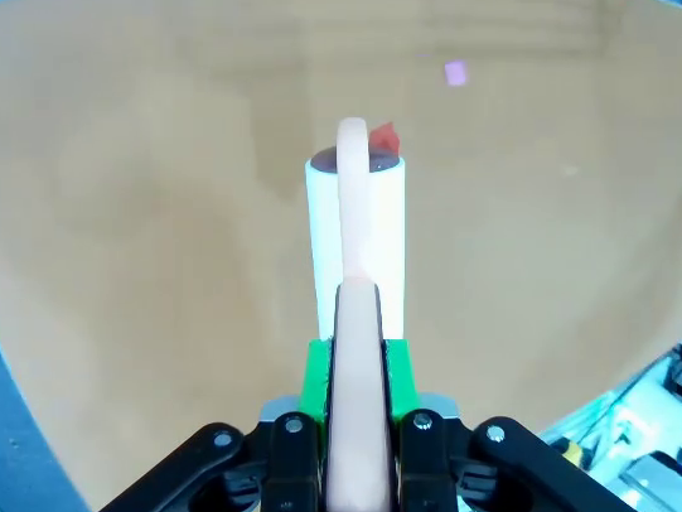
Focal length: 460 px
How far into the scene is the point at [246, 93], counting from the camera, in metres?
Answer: The depth is 0.317 metres.
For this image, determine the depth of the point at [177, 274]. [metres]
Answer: The camera is 0.340 metres from the point at [177, 274].
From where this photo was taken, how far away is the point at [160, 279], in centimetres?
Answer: Depth: 33.6 centimetres.
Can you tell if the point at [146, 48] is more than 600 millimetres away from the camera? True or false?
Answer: false
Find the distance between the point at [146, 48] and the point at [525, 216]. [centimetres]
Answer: The distance is about 38.1 centimetres.
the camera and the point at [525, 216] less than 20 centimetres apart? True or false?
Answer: false
